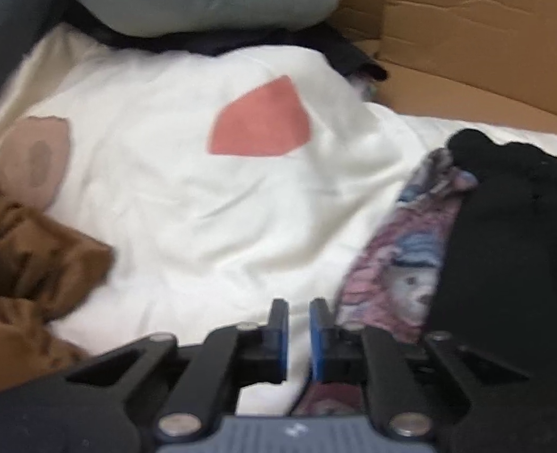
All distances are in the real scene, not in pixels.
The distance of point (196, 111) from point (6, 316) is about 16cm.
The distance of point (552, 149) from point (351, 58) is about 20cm.
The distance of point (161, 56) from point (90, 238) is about 16cm.
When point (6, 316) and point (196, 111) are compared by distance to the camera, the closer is point (6, 316).
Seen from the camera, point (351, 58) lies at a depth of 33cm.
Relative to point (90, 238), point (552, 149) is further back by 8cm.
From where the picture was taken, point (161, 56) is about 28cm away.
